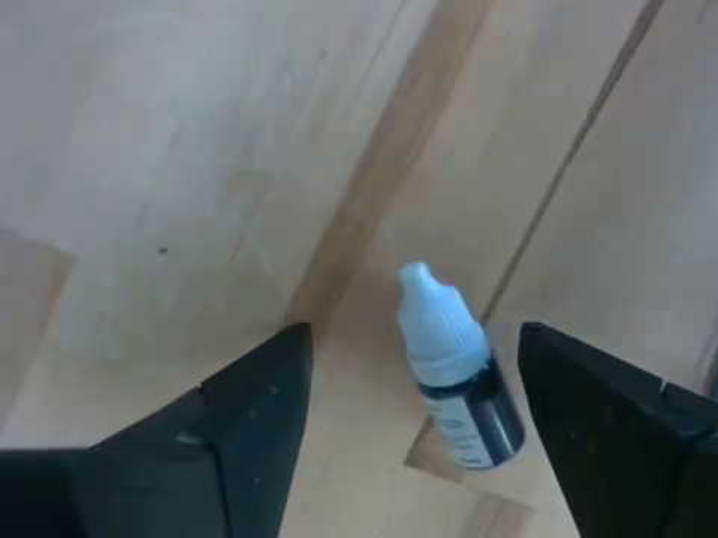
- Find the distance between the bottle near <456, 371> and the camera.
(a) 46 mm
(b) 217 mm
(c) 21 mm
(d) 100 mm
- d
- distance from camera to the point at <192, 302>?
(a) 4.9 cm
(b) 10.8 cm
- b
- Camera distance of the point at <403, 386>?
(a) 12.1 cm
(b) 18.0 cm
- a
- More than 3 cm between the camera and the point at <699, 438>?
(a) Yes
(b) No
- a
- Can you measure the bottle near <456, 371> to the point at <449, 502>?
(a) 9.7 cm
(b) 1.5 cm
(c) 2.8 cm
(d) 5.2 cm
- d
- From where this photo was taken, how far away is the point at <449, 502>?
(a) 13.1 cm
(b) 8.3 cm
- a
